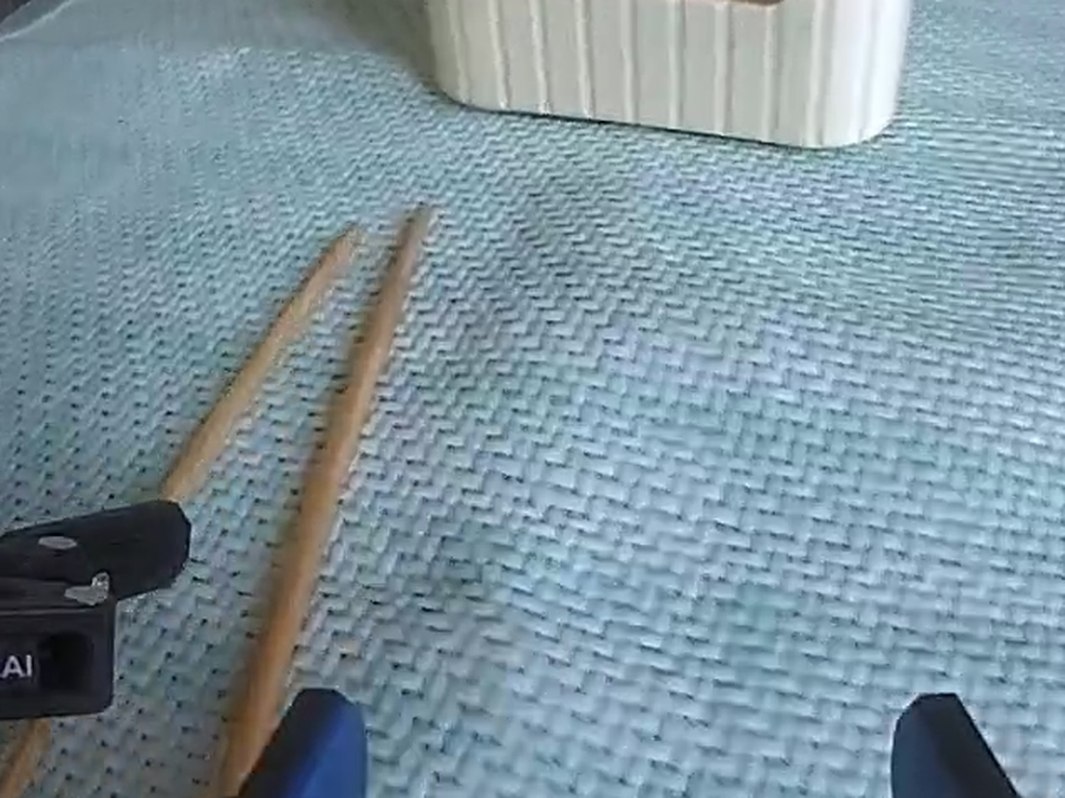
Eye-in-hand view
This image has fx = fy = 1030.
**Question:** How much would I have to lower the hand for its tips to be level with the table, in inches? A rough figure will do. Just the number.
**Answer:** 2

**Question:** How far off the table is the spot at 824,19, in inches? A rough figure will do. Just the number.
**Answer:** 2

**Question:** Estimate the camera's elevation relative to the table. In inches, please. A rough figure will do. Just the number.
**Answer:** 7

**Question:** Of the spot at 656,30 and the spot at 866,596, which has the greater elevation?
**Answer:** spot at 656,30

